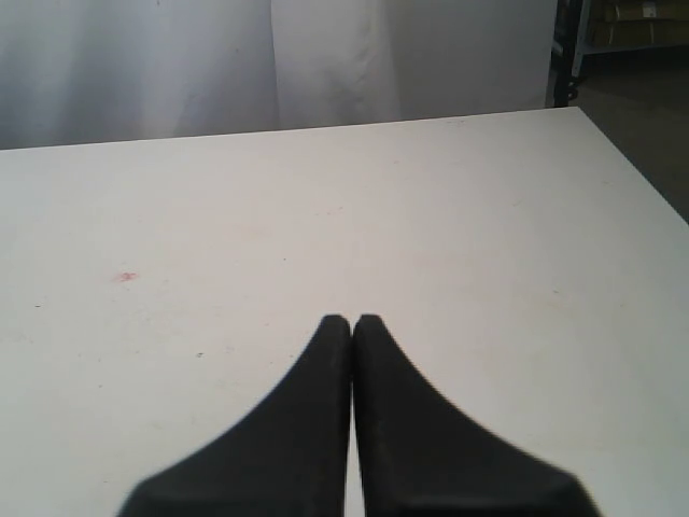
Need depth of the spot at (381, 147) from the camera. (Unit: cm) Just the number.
61.9
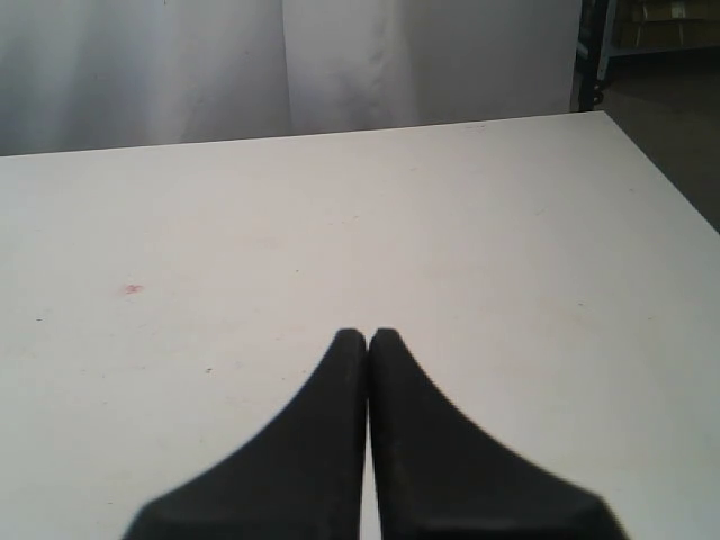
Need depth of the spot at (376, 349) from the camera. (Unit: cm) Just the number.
10.5
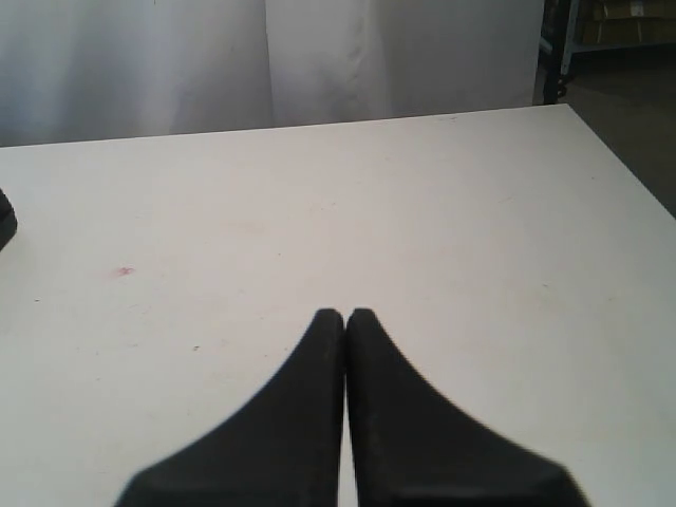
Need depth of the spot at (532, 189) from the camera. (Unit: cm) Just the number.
50.4
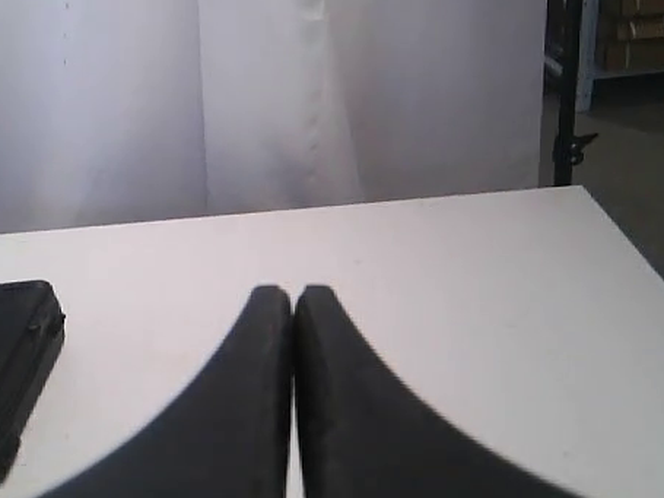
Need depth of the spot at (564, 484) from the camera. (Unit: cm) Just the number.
42.3
